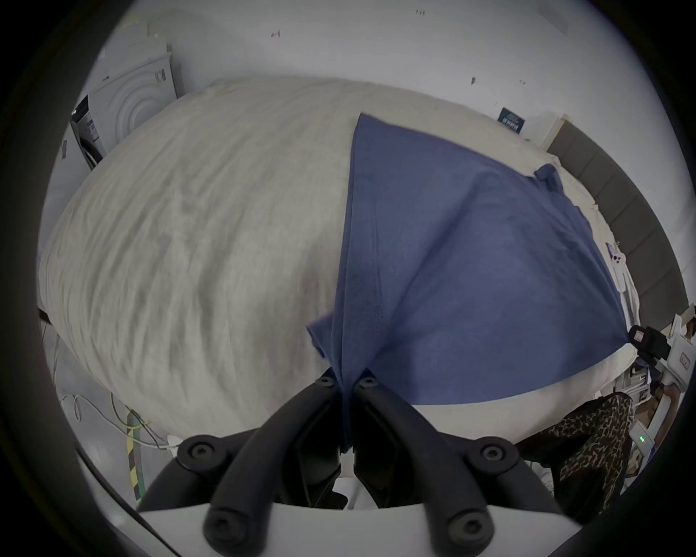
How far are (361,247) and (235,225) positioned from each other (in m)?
0.114

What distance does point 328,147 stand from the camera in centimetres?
23.4

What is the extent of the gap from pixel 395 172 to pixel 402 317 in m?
0.168

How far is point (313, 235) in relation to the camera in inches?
6.44

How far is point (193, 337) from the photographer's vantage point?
11.5 cm

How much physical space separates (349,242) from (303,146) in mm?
171

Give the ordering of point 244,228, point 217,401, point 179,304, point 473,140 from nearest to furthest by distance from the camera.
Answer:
point 217,401
point 179,304
point 244,228
point 473,140

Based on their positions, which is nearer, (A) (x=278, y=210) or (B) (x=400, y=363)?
(B) (x=400, y=363)

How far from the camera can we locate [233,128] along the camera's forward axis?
25.5cm

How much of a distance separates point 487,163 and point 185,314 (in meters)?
0.467

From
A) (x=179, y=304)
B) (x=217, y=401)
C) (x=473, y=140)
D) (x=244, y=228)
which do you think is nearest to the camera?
(x=217, y=401)

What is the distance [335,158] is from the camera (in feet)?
0.729

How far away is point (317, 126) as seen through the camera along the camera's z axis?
0.265 m

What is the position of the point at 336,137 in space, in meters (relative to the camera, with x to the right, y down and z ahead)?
(-0.017, -0.204, 0.250)

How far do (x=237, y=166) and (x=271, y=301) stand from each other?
184mm

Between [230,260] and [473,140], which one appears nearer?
[230,260]

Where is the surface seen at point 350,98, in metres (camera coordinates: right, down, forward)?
(0.005, -0.440, 0.373)

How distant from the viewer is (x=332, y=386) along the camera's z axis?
0.087 meters

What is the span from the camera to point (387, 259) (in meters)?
0.162

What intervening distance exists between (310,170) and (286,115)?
8.05 inches

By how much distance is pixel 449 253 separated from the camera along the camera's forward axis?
185 mm

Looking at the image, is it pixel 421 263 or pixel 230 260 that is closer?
pixel 230 260

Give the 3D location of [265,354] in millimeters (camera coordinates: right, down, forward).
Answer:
(-53, 48, 119)
